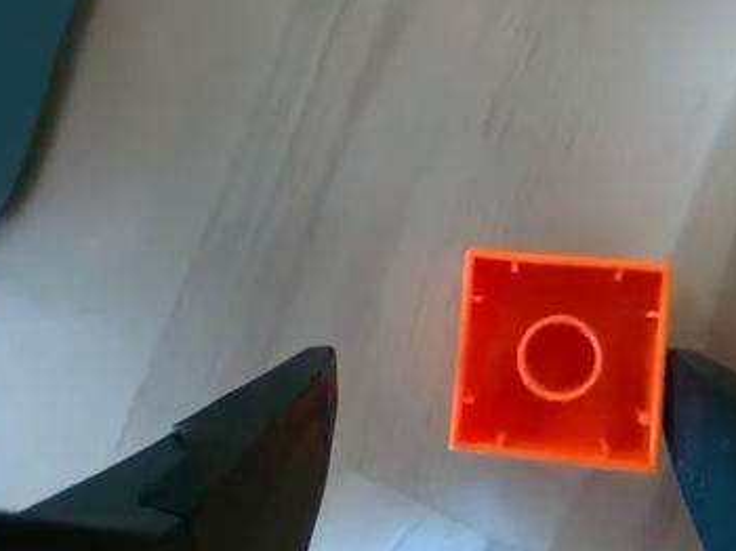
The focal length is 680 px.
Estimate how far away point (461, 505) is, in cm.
12.9
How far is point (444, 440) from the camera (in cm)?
13.0
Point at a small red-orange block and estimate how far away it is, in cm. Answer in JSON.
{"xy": [560, 362], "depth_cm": 11.8}
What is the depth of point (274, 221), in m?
0.138
